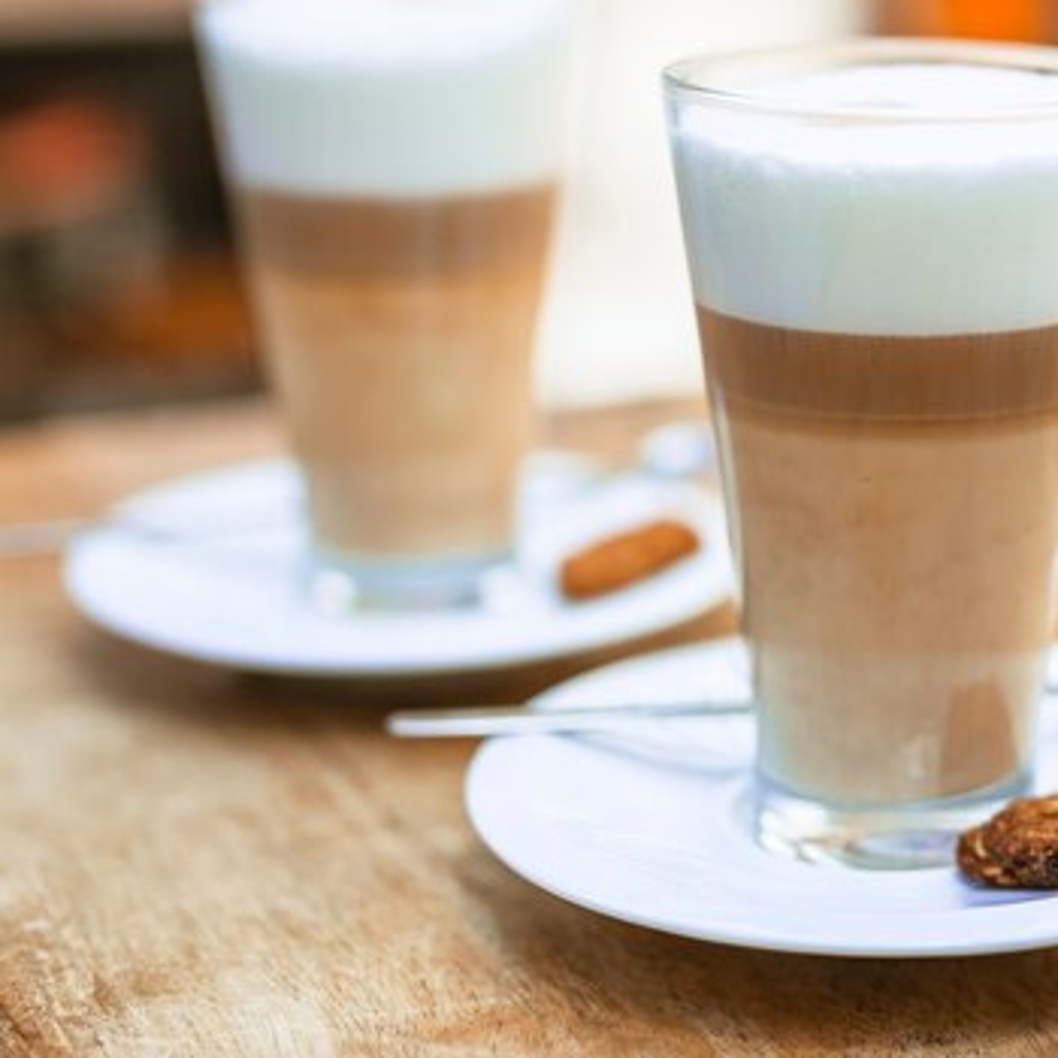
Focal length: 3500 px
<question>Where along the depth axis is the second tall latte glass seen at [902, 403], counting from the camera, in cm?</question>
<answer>59.9 centimetres</answer>
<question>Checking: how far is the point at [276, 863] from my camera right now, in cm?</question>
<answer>62.9 centimetres</answer>
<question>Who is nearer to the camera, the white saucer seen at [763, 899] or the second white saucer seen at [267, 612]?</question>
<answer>the white saucer</answer>
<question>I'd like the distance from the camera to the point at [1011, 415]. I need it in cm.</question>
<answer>60.9 centimetres</answer>
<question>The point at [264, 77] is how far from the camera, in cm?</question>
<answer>72.6 centimetres</answer>
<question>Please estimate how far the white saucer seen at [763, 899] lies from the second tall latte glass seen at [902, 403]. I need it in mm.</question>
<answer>87 millimetres</answer>
